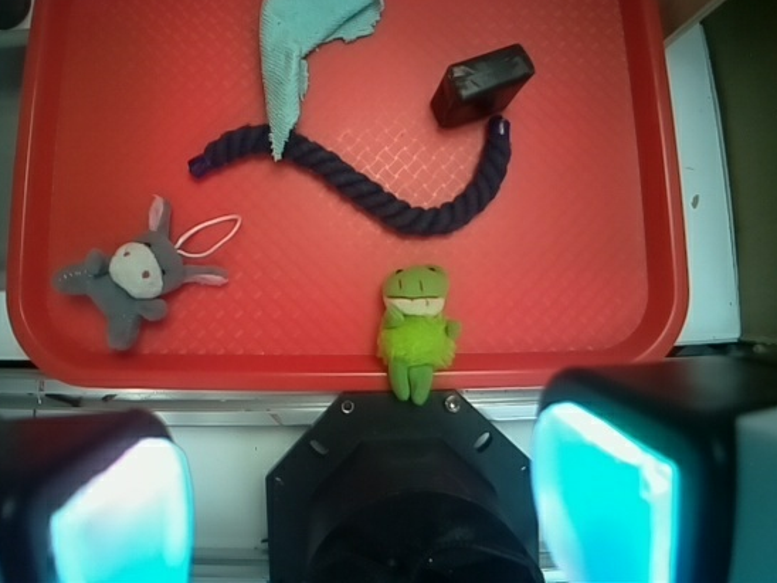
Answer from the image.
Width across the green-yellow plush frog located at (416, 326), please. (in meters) My estimate is 0.045 m.
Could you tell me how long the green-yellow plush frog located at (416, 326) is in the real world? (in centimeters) close to 7.7 cm
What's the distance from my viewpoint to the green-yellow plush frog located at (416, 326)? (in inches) The green-yellow plush frog located at (416, 326) sits about 10.3 in away.
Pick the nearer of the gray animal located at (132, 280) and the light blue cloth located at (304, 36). I'd say the gray animal.
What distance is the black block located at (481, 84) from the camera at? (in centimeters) Roughly 27.2 cm.
